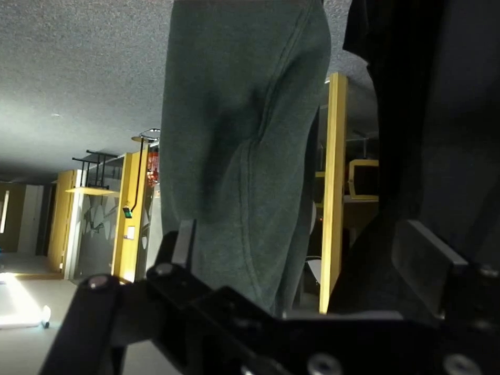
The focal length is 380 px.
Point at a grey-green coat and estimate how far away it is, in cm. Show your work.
Location: (241, 132)
Endpoints: (160, 143), (305, 158)
Size in pixels = sqrt((305 - 160)^2 + (158 - 143)^2) = 146 px
Actual size ≈ 8.4 cm
Distance = focal length * actual size / size in pixels = 380 * 8.4 / 146 = 21.9 cm
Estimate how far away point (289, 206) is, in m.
0.22
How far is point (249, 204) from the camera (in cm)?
20.5
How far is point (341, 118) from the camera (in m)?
3.14
